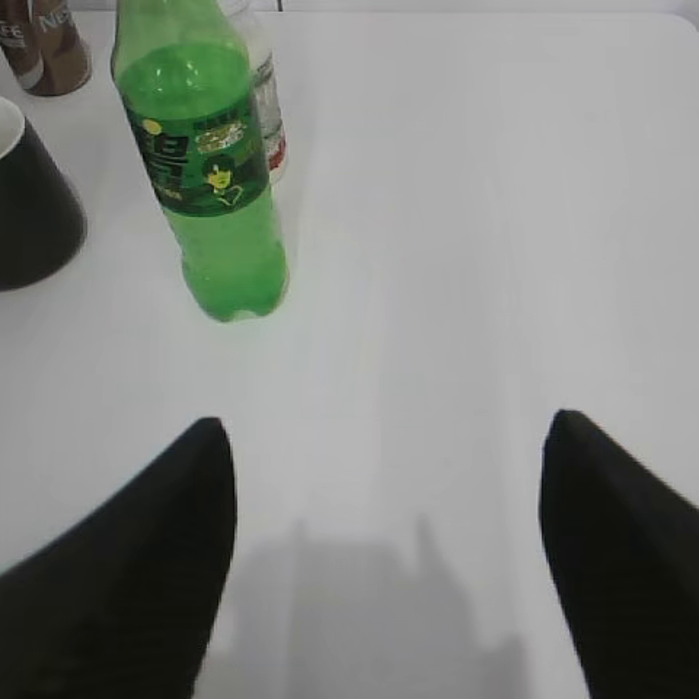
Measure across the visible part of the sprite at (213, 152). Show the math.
True span ≈ 4.9 cm
Opposite edges: (146, 166), (263, 143)
Span in the image = √((263 − 146)² + (166 − 143)²) = 119 px
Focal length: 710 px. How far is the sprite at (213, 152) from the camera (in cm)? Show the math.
Distance = focal length × true span / span in the image = 710 × 4.9 / 119 = 29.2 cm
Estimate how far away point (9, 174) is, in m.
0.35
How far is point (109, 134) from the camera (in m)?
0.48
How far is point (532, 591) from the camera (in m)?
0.29
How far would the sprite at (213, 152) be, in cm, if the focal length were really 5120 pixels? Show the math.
Distance = focal length × true span / span in the image = 5120 × 4.9 / 119 = 210.8 cm
